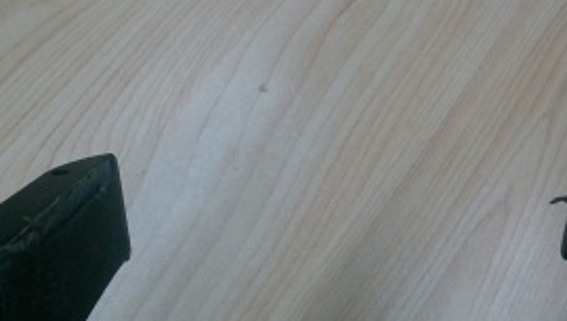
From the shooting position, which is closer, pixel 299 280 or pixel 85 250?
pixel 85 250

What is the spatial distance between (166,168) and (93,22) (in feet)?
0.292

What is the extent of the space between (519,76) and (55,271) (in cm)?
20.7

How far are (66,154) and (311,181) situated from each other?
0.333 feet

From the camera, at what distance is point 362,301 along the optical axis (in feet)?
0.537

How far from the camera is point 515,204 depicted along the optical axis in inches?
7.06

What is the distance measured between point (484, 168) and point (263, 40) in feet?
0.379

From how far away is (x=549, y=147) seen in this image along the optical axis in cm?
19.1

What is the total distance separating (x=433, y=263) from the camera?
169mm

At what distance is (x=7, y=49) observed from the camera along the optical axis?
0.714ft

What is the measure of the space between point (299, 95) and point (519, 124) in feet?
0.323

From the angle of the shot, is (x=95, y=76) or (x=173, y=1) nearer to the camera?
(x=95, y=76)

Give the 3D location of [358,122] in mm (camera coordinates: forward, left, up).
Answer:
(197, -33, 16)

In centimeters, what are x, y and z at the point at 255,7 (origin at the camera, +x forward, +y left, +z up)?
(22.8, 1.4, 7.5)

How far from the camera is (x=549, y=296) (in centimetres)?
16.3

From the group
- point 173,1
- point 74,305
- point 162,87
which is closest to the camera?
point 74,305

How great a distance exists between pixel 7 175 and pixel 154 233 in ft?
0.218

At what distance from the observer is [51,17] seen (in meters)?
0.226

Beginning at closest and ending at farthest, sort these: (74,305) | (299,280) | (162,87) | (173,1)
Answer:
(74,305) → (299,280) → (162,87) → (173,1)

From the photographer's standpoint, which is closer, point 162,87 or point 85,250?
point 85,250

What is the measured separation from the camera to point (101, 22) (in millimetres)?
224

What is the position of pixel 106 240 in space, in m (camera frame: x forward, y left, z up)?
(0.083, 0.032, -0.014)

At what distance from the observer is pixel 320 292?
16.5 cm
